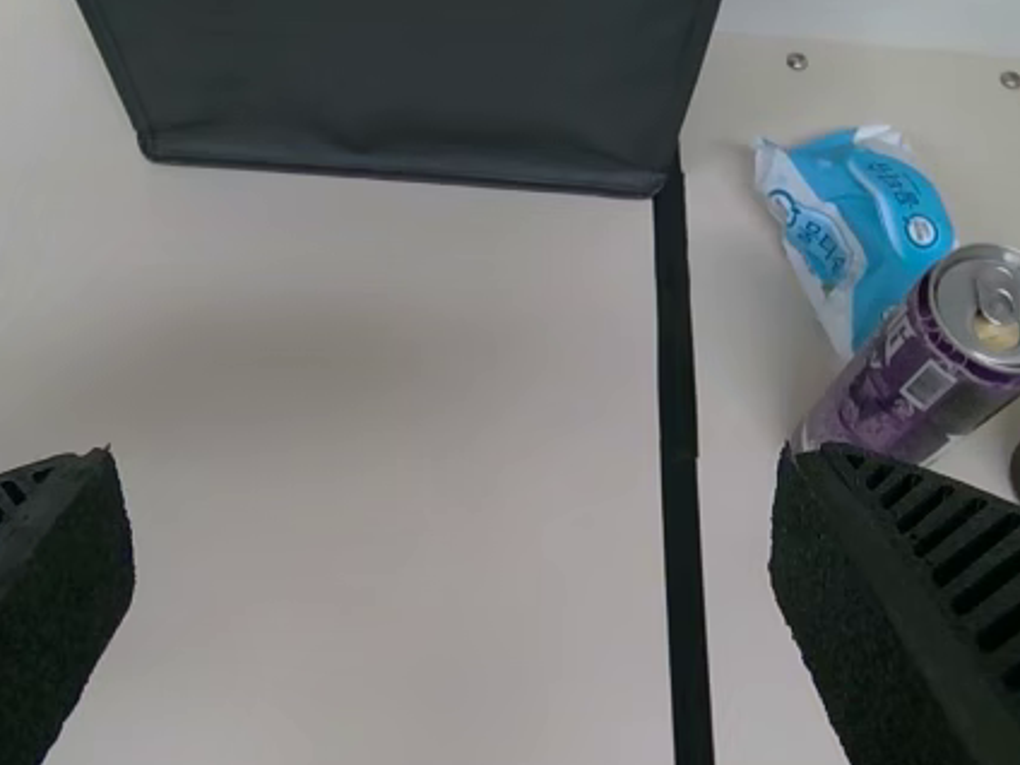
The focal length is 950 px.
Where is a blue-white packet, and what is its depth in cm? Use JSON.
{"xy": [862, 220], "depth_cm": 46.9}
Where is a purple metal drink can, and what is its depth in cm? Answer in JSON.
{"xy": [980, 330], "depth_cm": 33.8}
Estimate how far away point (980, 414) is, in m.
0.359
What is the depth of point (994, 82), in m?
0.595
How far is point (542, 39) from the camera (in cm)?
43.9
